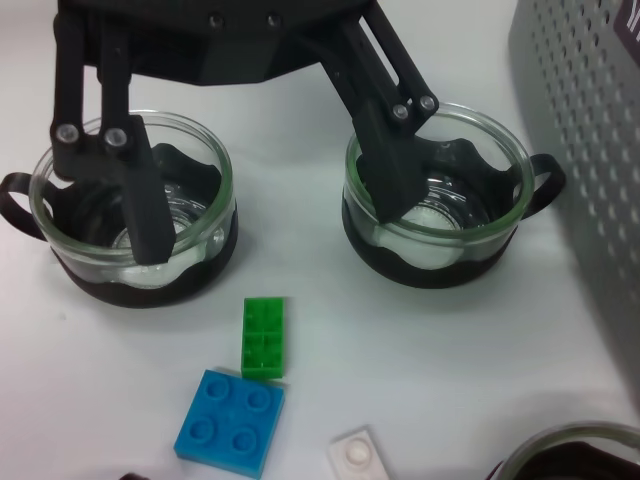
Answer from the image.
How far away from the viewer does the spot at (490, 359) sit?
The depth of the spot at (490, 359) is 23.9cm.

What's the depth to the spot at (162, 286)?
The spot at (162, 286) appears at a camera distance of 22.6cm.

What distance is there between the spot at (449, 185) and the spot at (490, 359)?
Between the spot at (449, 185) and the spot at (490, 359), the distance is 8.0cm.

